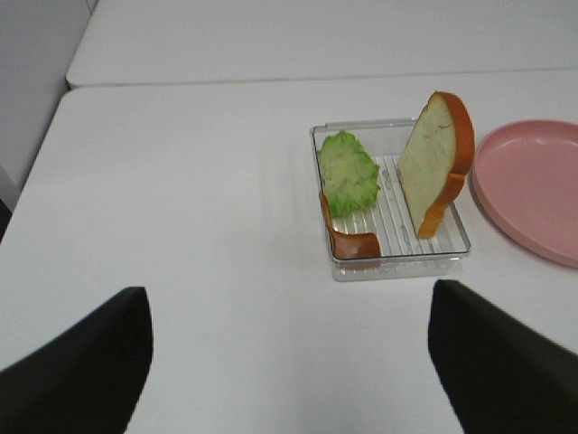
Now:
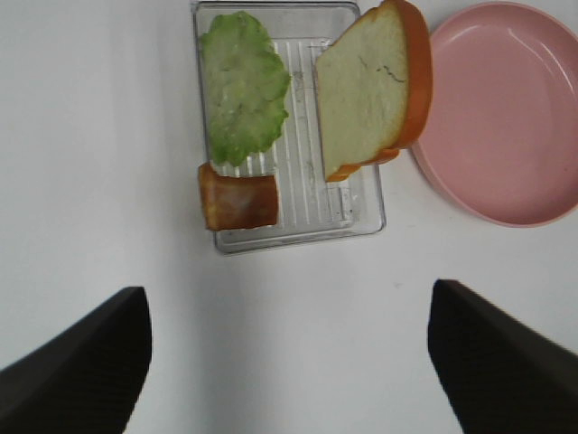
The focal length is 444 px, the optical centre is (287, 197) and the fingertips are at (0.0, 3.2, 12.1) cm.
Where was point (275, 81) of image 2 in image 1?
[368, 168]
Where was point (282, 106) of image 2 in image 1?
[375, 183]
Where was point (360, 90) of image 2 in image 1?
[428, 153]
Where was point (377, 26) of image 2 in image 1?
[430, 110]
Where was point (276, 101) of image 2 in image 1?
[371, 180]
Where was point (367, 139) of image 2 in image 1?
[438, 177]
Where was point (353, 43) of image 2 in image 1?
[418, 132]
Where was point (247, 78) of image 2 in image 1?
[349, 164]
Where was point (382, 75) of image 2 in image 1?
[438, 133]
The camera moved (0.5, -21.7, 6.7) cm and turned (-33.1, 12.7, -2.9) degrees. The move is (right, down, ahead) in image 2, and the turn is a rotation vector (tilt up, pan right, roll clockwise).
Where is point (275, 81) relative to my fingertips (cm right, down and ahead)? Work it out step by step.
Match in image 1: (368, 168)
Lens distortion: small
Without the rotation = (368, 168) rotated by (33.1, -12.7, 2.9) degrees = (282, -130)
Shift in y = -130 - 81 = -211 px
Pixels from centre = -130 - 197 = -327 px
Depth = (focal length * move down - pixels from centre * move ahead) / shift = (444 * (-21.7) - (-327) * 6.7) / (-211) = (-9634.8 - (-2190.9)) / (-211) = -7443.9 / (-211) = 35.3 cm
Right of the camera = (x - centre x) * depth / focal length = (275 - 287) * 35.3 / 444 = -1.0 cm
Down from the camera = (y - centre y) * depth / focal length = (81 - 197) * 35.3 / 444 = -9.2 cm
From the fingertips = (right, down, depth) - fingertips = (-1.0, -9.2, 35.3) - (0.0, 3.2, 12.1) = (-1.0, -12.4, 23.2) cm
Is that point where the fingertips would close? no
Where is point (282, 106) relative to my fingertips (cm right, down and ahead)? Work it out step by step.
Match in image 1: (375, 183)
Lens distortion: small
Without the rotation = (375, 183) rotated by (33.1, -12.7, 2.9) degrees = (289, -107)
Shift in y = -107 - 106 = -213 px
Pixels from centre = -107 - 197 = -304 px
Depth = (focal length * move down - pixels from centre * move ahead) / shift = (444 * (-21.7) - (-304) * 6.7) / (-213) = (-9634.8 - (-2036.8)) / (-213) = -7598 / (-213) = 35.7 cm
Right of the camera = (x - centre x) * depth / focal length = (282 - 287) * 35.7 / 444 = -0.4 cm
Down from the camera = (y - centre y) * depth / focal length = (106 - 197) * 35.7 / 444 = -7.3 cm
From the fingertips = (right, down, depth) - fingertips = (-0.4, -7.3, 35.7) - (0.0, 3.2, 12.1) = (-0.4, -10.5, 23.6) cm
Is that point where the fingertips would close? no
